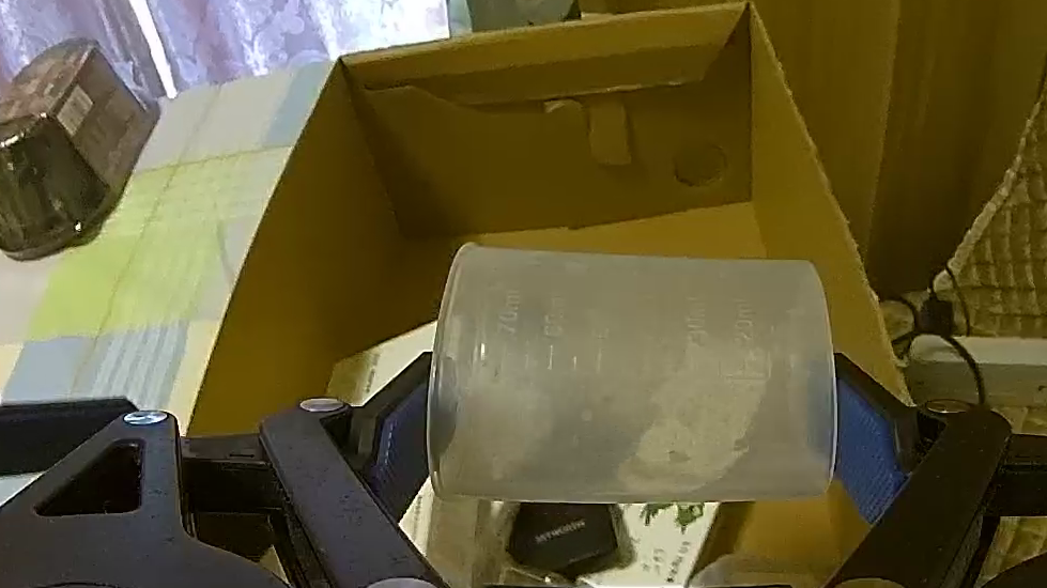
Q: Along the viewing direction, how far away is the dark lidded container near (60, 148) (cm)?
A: I'd say 47.0 centimetres.
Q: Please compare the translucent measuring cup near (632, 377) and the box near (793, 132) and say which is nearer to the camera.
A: Should be the translucent measuring cup.
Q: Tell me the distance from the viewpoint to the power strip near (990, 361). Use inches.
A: I'd estimate 25.6 inches.
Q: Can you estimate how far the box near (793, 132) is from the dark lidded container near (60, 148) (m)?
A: approx 0.505 metres
